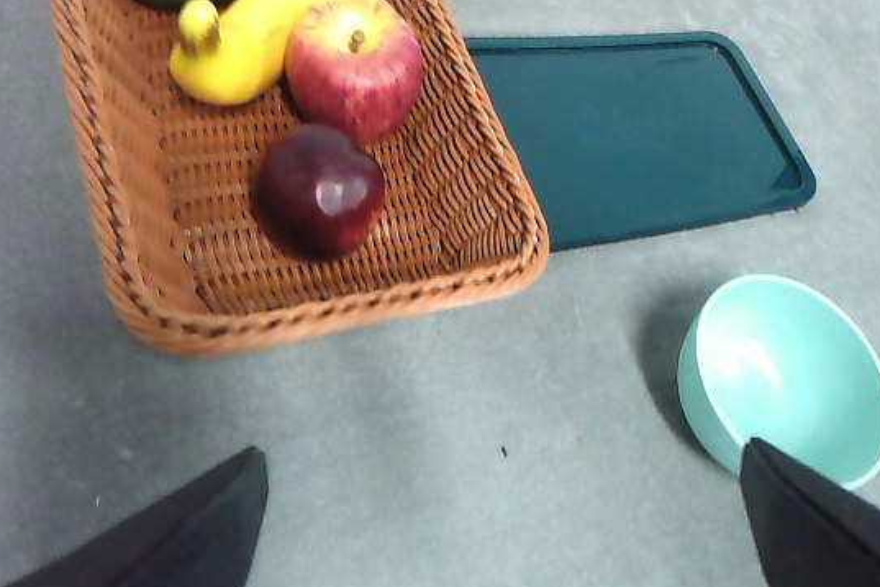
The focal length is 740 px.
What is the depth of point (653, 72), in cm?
55.2
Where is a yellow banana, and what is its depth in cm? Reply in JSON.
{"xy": [226, 58], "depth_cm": 34.5}
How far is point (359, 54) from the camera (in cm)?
36.7
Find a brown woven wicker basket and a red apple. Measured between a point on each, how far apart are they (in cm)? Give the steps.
Brown woven wicker basket: pixel (197, 282), depth ≈ 35.3 cm
Red apple: pixel (354, 54), depth ≈ 36.7 cm
Offset across the image ≈ 13.3 cm
Depth offset = 36.7 - 35.3 = 1.4 cm
Total distance = √(offset across the image² + depth offset²) = √(13.3² + 1.4²) = 13.4 cm
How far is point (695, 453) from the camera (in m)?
0.42
